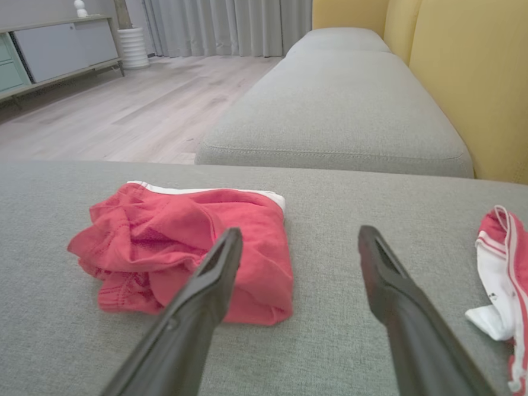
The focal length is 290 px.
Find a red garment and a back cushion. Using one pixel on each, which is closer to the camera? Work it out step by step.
Red garment: pixel (143, 246), depth ≈ 20.1 cm
Back cushion: pixel (399, 45), depth ≈ 153.9 cm
Compare the depths: 20.1 < 153.9
Closer to the camera: red garment
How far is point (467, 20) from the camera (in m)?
0.703
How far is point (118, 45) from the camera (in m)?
2.684
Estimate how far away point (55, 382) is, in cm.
17.5
